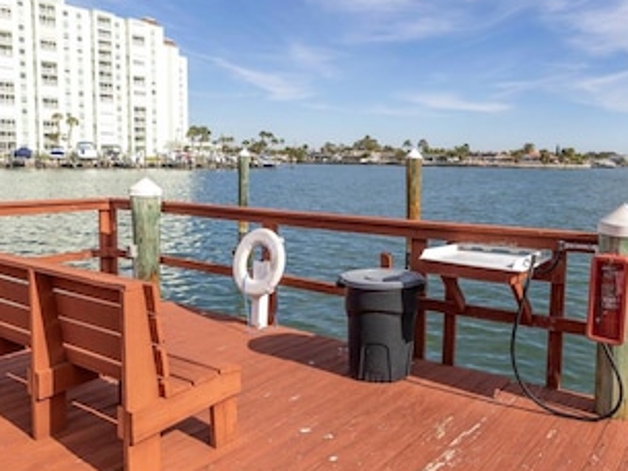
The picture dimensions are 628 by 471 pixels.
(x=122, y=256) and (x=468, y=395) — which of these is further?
(x=122, y=256)

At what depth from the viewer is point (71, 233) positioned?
948 inches

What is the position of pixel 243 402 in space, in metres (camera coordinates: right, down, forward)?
(-0.37, 0.98, 3.48)

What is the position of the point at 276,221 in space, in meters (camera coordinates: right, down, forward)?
(-0.26, -0.13, 4.85)

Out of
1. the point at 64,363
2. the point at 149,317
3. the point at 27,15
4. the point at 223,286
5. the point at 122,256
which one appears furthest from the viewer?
the point at 27,15

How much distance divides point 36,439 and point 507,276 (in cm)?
256

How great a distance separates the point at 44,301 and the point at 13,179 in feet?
212

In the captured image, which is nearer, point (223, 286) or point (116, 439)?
point (116, 439)

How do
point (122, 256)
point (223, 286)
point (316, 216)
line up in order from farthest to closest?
1. point (223, 286)
2. point (122, 256)
3. point (316, 216)

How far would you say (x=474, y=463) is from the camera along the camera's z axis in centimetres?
260

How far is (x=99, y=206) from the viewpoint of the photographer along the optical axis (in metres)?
5.94

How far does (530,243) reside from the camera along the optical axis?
11.3 feet

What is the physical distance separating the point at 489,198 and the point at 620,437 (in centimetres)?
3877

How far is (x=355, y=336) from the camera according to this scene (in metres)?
3.73

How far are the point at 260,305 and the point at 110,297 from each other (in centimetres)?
254

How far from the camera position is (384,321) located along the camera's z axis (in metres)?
3.63

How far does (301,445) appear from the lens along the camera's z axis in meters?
2.89

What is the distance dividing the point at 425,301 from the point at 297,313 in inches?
261

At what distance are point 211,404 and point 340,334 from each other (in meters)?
6.71

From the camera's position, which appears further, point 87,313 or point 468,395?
point 468,395

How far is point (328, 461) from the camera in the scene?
2705 millimetres

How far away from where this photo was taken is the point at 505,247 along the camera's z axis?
353cm

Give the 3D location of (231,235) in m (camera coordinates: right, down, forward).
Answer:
(-2.81, -0.03, 21.74)
